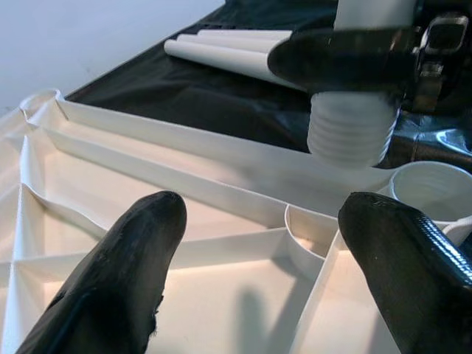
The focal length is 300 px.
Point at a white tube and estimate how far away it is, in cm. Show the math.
Position in the image: (241, 62)
Edge pixels: (232, 72), (238, 50)
Apparent size = √((238 - 232)² + (72 - 50)²) = 23 px
Actual size ≈ 3.0 cm
Depth = focal length × actual size / apparent size = 300 × 3.0 / 23 = 39.1 cm
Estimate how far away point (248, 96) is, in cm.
35.9
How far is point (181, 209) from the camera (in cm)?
10.1
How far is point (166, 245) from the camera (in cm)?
8.7
